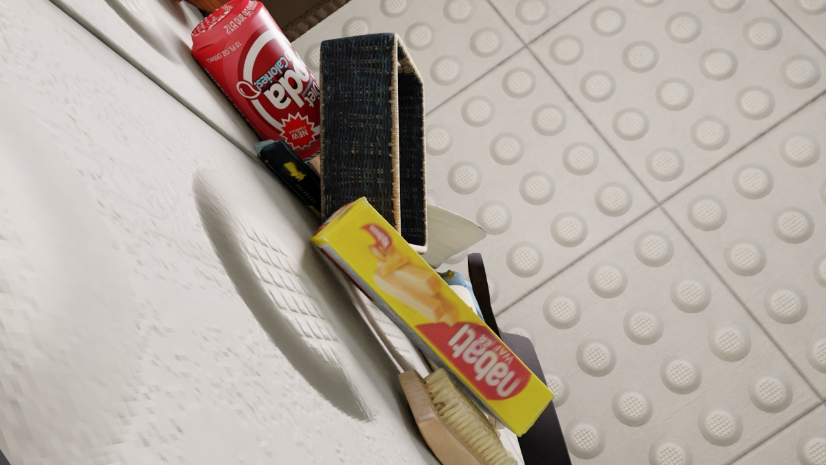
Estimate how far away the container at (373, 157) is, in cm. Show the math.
Edges: (397, 34), (403, 237)
True size ≈ 19.2 cm
Size in pixels = √((403 - 397)² + (237 - 34)²) = 203 px
Focal length ≈ 590 px
Distance = focal length × true size / size in pixels = 590 × 19.2 / 203 = 55.8 cm
